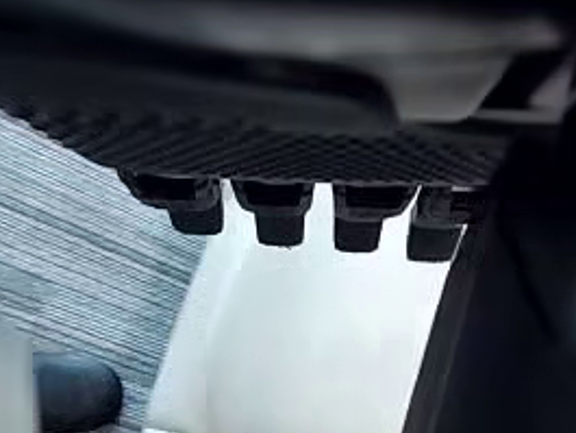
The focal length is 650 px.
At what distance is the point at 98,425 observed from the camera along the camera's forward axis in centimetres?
56.2

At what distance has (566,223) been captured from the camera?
47 mm

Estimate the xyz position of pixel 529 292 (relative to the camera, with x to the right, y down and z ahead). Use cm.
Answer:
(1.9, 0.6, 4.8)

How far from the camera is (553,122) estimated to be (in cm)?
5.3

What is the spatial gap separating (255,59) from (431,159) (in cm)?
2.0

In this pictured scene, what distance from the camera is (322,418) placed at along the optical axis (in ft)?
0.756

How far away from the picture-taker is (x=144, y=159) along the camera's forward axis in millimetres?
78

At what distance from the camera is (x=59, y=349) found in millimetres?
571

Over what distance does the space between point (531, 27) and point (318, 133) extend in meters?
0.019

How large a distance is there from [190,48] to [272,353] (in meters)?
0.205

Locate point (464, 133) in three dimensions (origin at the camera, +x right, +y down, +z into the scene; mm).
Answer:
(15, -7, 55)

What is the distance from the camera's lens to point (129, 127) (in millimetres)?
65

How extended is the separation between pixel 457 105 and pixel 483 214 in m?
0.011

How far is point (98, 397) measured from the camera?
55.5cm

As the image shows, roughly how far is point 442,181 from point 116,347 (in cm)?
56.2

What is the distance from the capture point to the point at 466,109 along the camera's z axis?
2.08 inches

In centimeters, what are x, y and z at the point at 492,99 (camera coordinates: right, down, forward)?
(1.6, -0.9, 5.2)
